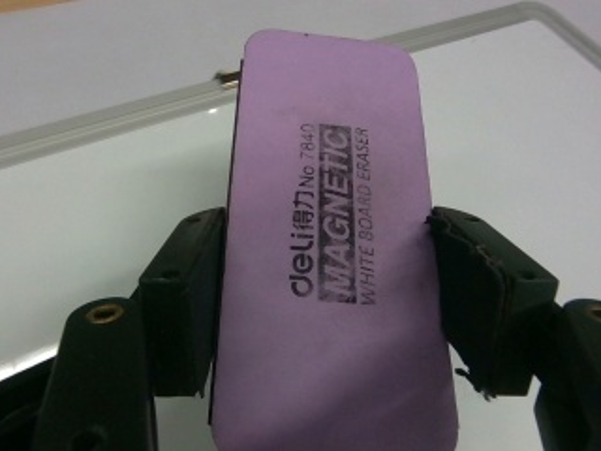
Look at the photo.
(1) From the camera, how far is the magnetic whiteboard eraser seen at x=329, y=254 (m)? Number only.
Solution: 0.087
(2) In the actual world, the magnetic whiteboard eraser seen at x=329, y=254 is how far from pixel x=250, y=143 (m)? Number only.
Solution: 0.032
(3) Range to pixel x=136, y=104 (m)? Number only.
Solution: 0.202
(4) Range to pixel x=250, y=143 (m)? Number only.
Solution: 0.095
